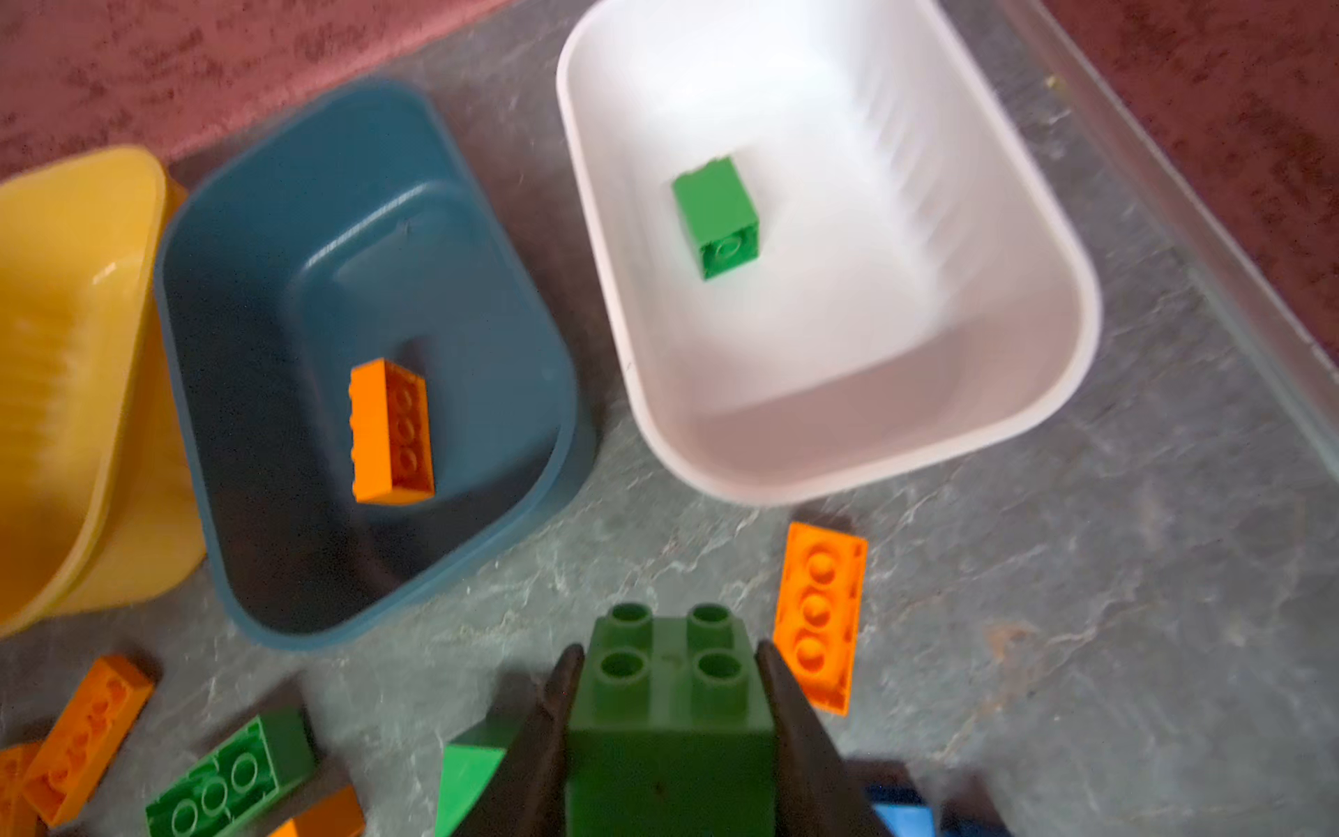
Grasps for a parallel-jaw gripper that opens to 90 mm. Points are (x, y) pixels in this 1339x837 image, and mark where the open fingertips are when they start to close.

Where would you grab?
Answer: [[404, 363], [412, 521]]

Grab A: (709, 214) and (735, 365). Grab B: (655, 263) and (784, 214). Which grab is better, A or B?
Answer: B

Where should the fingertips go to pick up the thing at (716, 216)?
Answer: [[667, 252], [764, 211]]

